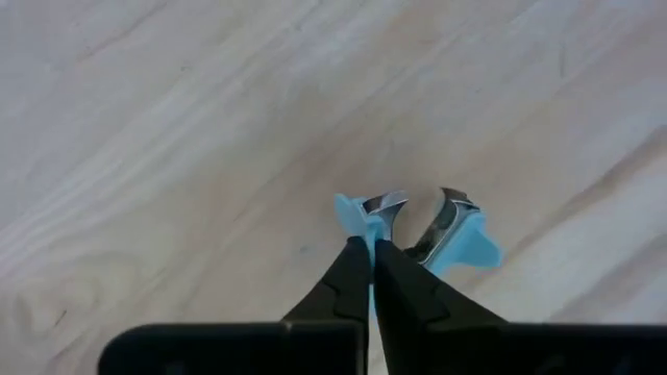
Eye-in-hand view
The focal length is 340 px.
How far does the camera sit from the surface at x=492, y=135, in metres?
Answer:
0.136 m.
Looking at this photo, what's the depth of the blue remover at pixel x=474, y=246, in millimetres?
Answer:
131 mm.
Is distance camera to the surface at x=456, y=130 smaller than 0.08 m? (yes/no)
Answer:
No.
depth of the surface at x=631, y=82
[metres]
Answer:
0.137 m.
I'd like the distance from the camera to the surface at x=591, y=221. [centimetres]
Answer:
15.3 cm.
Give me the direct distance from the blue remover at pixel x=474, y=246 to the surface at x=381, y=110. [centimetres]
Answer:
6.4 cm.
